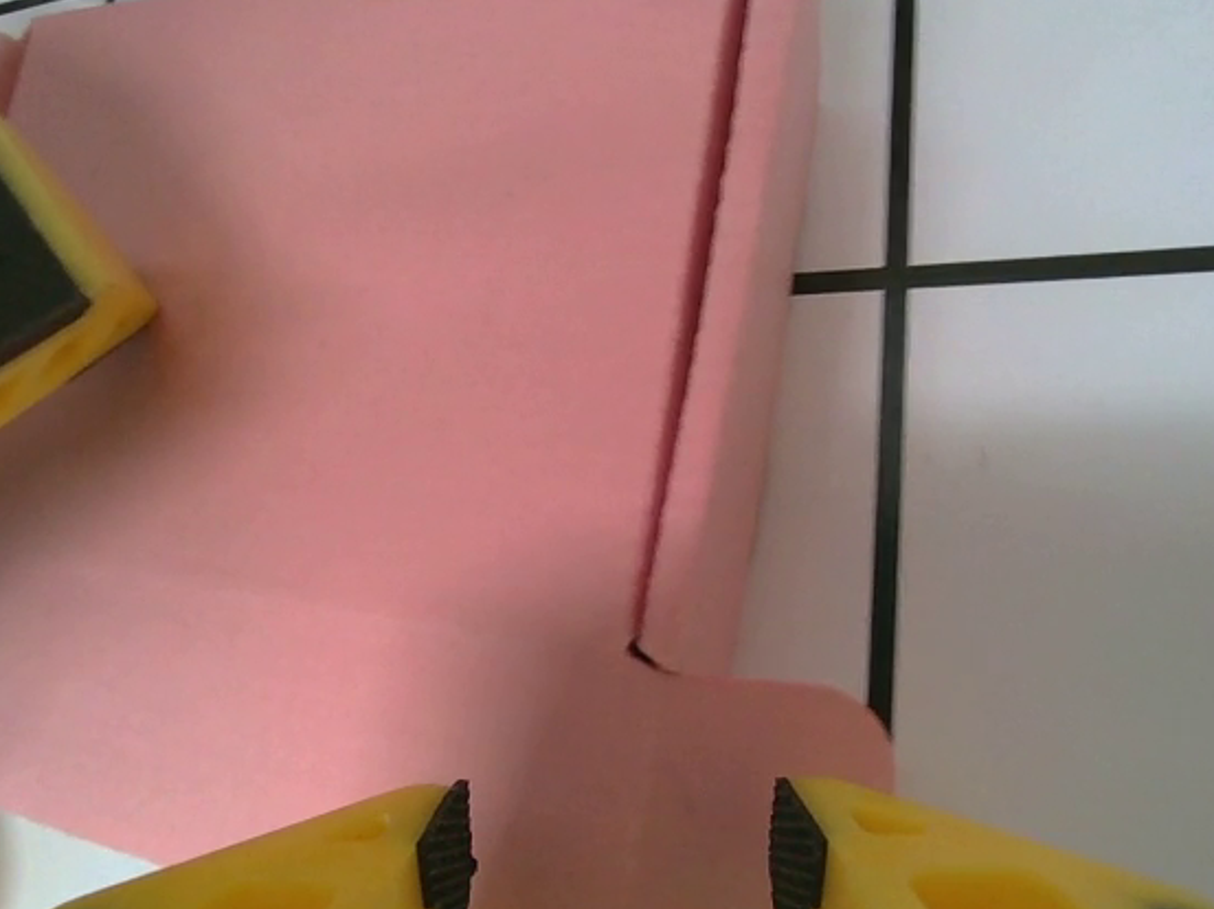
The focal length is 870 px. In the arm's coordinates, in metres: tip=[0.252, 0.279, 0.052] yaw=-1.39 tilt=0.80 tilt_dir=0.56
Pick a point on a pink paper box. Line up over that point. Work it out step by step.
Pink paper box: pixel (341, 543)
Spot straight below the gripper: (620, 827)
Gap right in the image ≈ -0.036 m
Gap up in the image ≈ 0.035 m
Image right, in the arm's axes = (cos(yaw), sin(yaw)) = (cos(-1.39), sin(-1.39)) = (0.180, -0.984)
Image up, in the arm's axes = (-sin(yaw), cos(yaw)) = (0.984, 0.180)
Move = gap right × image right + gap up × image up = -0.036 × (0.180, -0.984) + 0.035 × (0.984, 0.180) = (0.028, 0.042) m
New position = tip + move = (0.252, 0.279) + (0.028, 0.042) = (0.280, 0.321) m
Distance to move = √(0.028² + 0.042²) = 0.050 m
Lined up before moving (within 0.02 m)? 0.050 ≥ 0.02, so no
